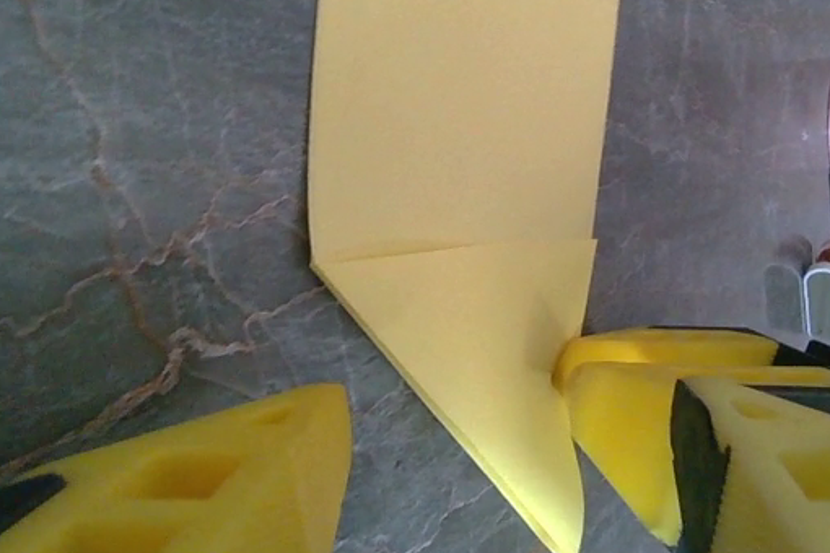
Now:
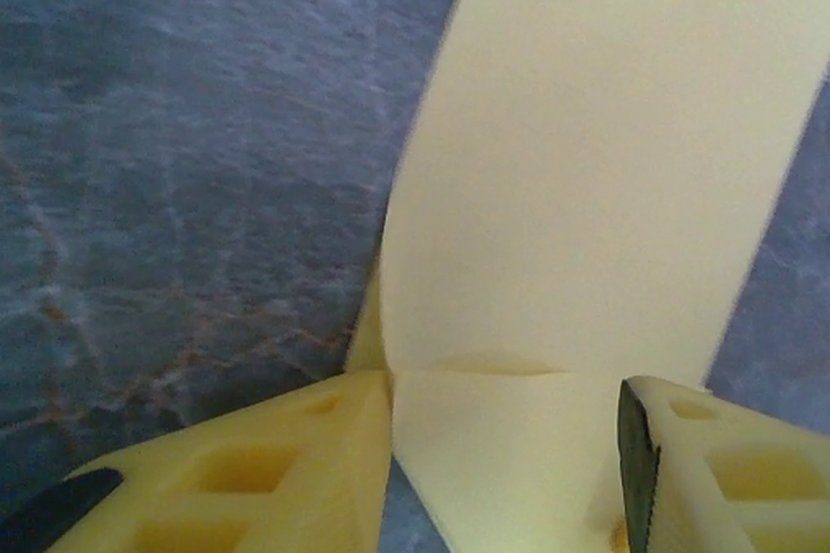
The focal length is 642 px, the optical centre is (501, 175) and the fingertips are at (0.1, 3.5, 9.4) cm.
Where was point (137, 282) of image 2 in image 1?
[161, 155]
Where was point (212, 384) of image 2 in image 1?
[229, 242]
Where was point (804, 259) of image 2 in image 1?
[653, 136]
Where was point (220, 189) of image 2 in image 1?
[210, 78]
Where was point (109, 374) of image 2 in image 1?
[151, 234]
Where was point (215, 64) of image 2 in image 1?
out of view
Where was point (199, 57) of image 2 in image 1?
out of view
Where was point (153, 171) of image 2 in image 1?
[161, 62]
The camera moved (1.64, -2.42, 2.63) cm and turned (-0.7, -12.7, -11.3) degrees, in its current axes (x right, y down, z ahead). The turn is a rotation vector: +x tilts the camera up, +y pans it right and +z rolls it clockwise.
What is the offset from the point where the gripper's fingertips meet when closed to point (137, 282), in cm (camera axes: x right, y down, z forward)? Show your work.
Same point in image 1: (161, 155)
Lens distortion: small
Without the rotation = (161, 155) rotated by (0.7, 12.7, 11.3) degrees = (336, 102)
Parallax in x = 336 − 137 = 199 px
Pixels from centre = 336 − 501 = -165 px
Depth = (focal length × move right − pixels from centre × move ahead) ÷ parallax = (642 × 1.64 − (-165) × 2.63) ÷ 199 = (1052.88 − (-433.95)) ÷ 199 = 1486.83 ÷ 199 = 7.5 cm
Right of the camera = (x − centre x) × depth ÷ focal length = (137 − 501) × 7.5 ÷ 642 = -4.3 cm
Down from the camera = (y − centre y) × depth ÷ focal length = (282 − 175) × 7.5 ÷ 642 = 1.2 cm
From the fingertips = (right, down, depth) − fingertips = (-4.3, 1.2, 7.5) − (0.1, 3.5, 9.4) = (-4.4, -2.3, -1.9) cm
Would the fingertips close on that exact spot? no
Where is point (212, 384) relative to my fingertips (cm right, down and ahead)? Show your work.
Same point in image 1: (229, 242)
Lens distortion: small
Without the rotation = (229, 242) rotated by (0.7, 12.7, 11.3) degrees = (378, 192)
Parallax in y = 192 − 384 = -192 px
Pixels from centre = 192 − 175 = 17 px
Depth = (focal length × move down − pixels from centre × move ahead) ÷ parallax = (642 × (-2.42) − 17 × 2.63) ÷ (-192) = (-1553.64 − 44.71) ÷ (-192) = -1598.35 ÷ (-192) = 8.3 cm
Right of the camera = (x − centre x) × depth ÷ focal length = (212 − 501) × 8.3 ÷ 642 = -3.7 cm
Down from the camera = (y − centre y) × depth ÷ focal length = (384 − 175) × 8.3 ÷ 642 = 2.7 cm
From the fingertips = (right, down, depth) − fingertips = (-3.7, 2.7, 8.3) − (0.1, 3.5, 9.4) = (-3.8, -0.8, -1.1) cm
Would the fingertips close on that exact spot? maybe
